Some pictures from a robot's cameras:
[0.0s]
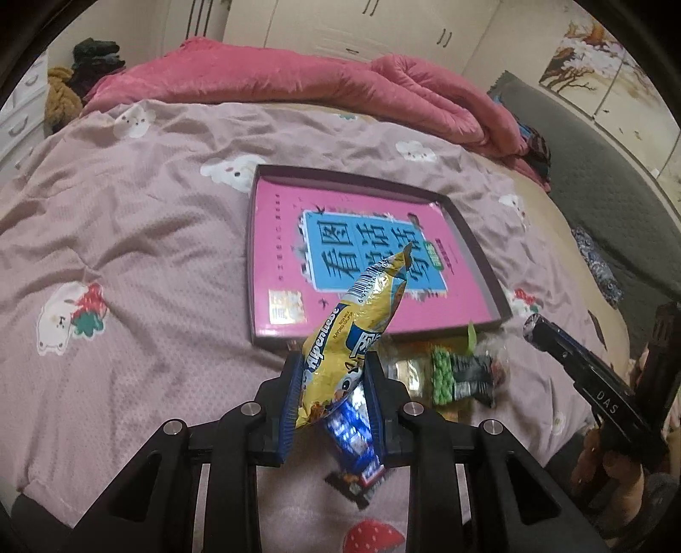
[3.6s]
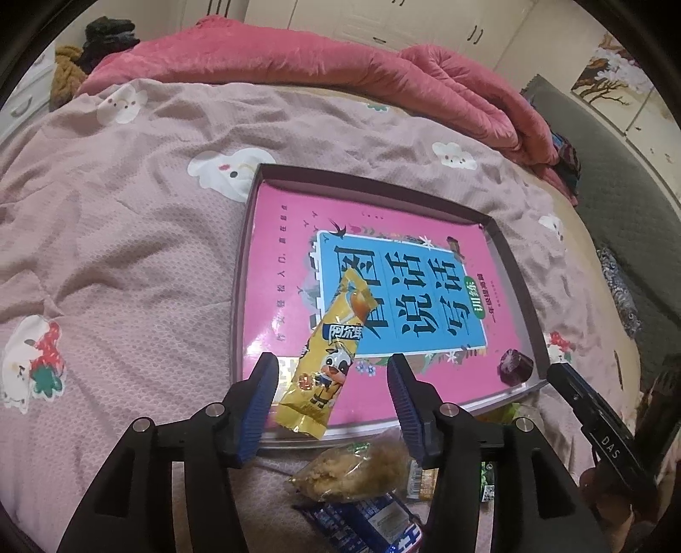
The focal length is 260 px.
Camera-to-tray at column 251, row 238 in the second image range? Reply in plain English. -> Somewhere near 20.1 centimetres.
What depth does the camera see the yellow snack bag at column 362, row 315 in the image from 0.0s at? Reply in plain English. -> 11.5 centimetres from the camera.
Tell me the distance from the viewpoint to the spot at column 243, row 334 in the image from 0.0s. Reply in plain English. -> Roughly 20.3 centimetres.
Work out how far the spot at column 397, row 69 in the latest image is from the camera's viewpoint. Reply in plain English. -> Maybe 45.8 centimetres.
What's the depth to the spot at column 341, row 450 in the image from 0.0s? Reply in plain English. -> It's 16.3 centimetres away.
